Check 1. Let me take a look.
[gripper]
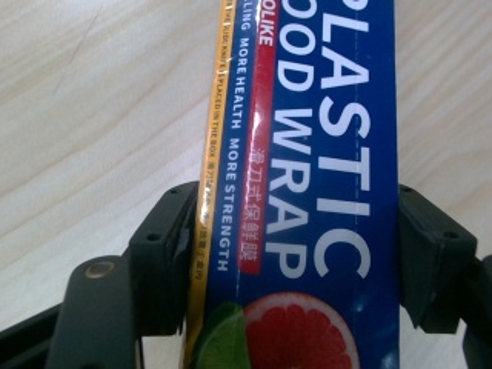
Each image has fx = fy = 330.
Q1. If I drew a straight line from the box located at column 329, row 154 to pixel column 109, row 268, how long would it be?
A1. 51 mm.

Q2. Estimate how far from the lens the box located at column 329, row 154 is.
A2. 71 mm.

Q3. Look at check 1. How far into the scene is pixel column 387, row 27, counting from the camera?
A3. 81 mm.

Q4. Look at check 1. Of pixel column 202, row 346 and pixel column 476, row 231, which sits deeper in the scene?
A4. Pixel column 476, row 231.

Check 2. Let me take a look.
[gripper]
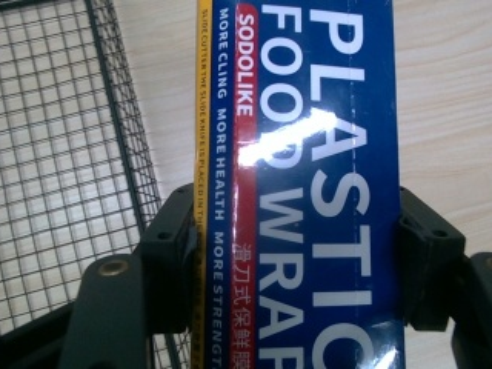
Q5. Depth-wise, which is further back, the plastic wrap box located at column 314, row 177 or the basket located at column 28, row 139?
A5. The basket.

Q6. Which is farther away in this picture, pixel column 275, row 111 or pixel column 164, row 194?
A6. Pixel column 164, row 194.

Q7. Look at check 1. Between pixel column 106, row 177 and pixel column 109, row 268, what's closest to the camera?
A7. Pixel column 109, row 268.

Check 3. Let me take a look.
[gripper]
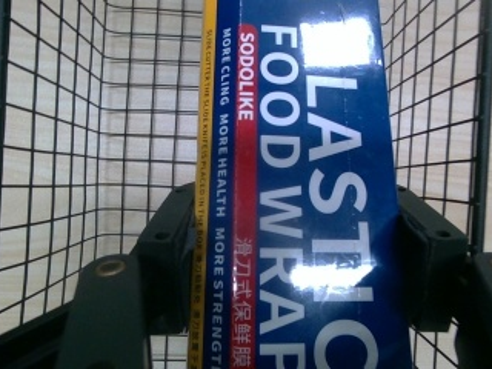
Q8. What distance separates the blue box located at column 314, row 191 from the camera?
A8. 78 mm.

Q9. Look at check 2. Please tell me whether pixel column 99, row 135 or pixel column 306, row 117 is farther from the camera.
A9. Pixel column 99, row 135.

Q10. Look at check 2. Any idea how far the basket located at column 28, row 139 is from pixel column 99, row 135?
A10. 51 mm.

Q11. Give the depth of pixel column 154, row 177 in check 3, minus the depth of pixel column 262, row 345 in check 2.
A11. 102 mm.

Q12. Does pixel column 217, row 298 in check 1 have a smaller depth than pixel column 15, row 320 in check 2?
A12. Yes.

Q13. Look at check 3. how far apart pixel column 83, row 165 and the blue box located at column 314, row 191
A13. 139 mm.

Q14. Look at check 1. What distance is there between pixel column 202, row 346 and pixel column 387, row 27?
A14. 84 mm.

